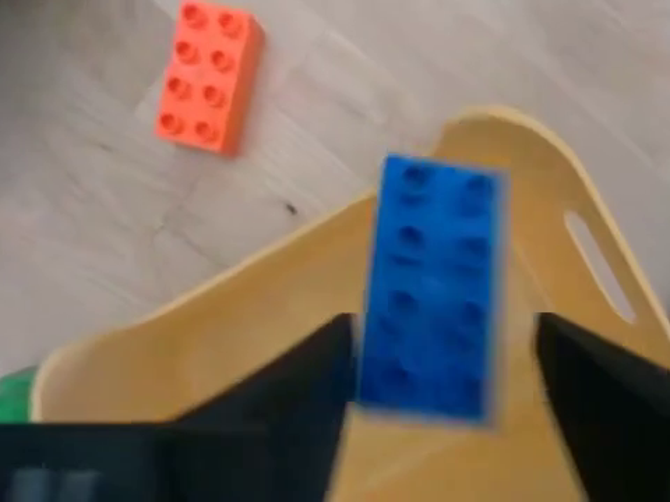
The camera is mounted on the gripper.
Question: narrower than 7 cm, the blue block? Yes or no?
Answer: Yes.

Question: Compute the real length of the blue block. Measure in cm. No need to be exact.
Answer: I'd guess 6 cm.

